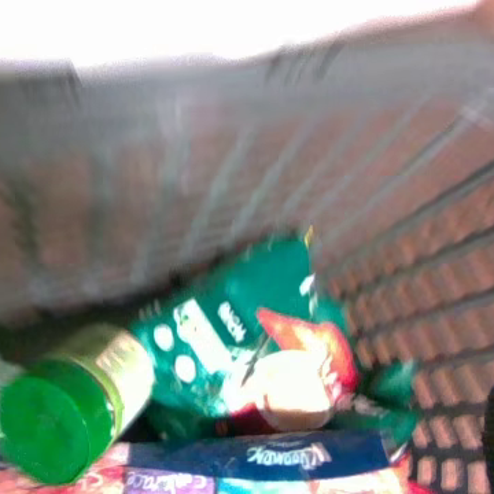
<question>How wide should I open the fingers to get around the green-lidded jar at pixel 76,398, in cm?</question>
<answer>6.3 centimetres</answer>
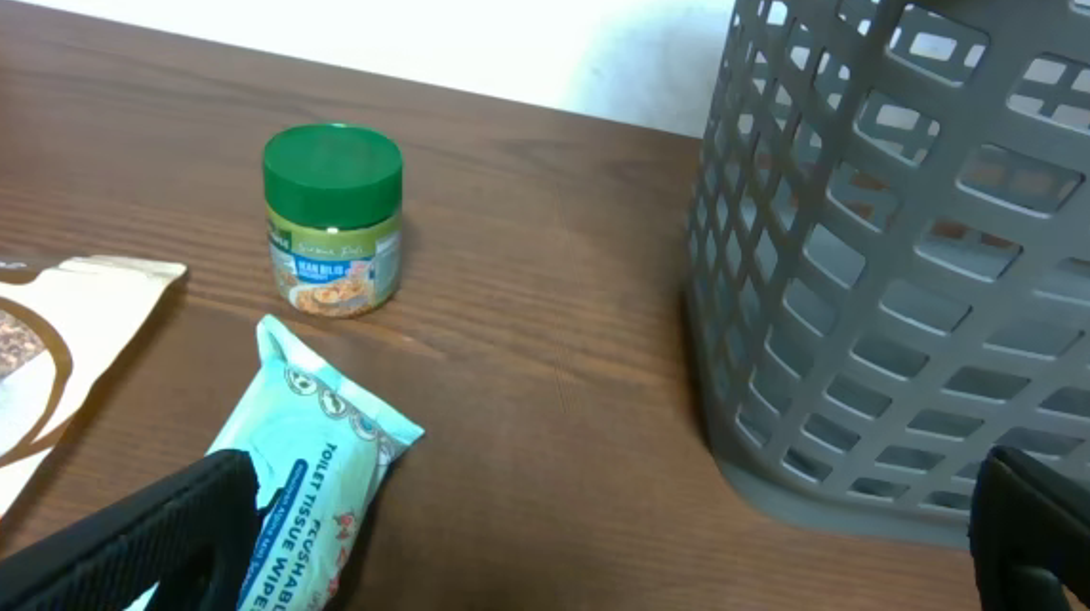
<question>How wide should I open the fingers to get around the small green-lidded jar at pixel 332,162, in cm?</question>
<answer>6.1 centimetres</answer>
